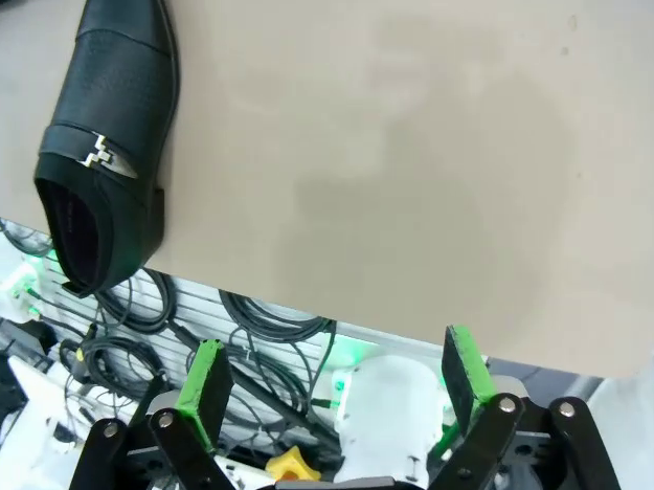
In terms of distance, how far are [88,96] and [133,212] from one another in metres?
0.094

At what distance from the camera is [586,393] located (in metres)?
1.365

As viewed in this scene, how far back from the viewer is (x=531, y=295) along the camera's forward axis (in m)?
0.280

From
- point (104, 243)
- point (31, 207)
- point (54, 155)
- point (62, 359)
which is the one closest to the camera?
point (54, 155)

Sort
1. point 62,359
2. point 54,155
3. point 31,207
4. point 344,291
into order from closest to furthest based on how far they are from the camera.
point 54,155
point 344,291
point 31,207
point 62,359

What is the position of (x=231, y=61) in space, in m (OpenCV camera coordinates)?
(-0.069, -0.133, 0.246)

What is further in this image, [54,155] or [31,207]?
[31,207]

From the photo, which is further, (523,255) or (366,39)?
(523,255)

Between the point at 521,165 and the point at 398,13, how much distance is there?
0.435 feet

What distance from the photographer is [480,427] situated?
80mm

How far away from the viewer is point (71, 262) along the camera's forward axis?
26.0cm

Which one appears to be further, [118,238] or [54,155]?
[118,238]

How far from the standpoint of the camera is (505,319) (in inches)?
11.66

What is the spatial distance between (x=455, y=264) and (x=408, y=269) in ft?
0.123

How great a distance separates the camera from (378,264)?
0.299 meters

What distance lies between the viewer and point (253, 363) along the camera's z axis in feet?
1.952

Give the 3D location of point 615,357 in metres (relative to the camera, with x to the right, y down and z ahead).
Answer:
(0.288, 0.109, 0.287)

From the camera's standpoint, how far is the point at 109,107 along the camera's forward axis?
0.221 metres

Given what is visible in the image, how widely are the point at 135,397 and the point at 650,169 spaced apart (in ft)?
3.091

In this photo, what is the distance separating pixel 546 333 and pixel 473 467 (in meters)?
0.280

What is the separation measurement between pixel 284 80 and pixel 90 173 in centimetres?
14.9

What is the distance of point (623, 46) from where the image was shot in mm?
176

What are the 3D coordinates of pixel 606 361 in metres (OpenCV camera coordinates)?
(0.279, 0.114, 0.292)
